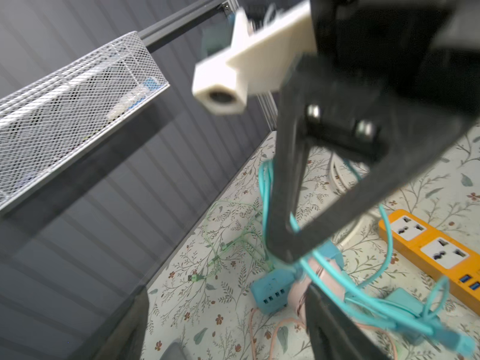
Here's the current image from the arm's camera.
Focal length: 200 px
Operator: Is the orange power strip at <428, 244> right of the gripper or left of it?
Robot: right
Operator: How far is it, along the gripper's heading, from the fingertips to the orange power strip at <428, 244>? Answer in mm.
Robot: 153
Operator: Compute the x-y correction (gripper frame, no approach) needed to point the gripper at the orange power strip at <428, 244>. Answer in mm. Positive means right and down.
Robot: 287, 117
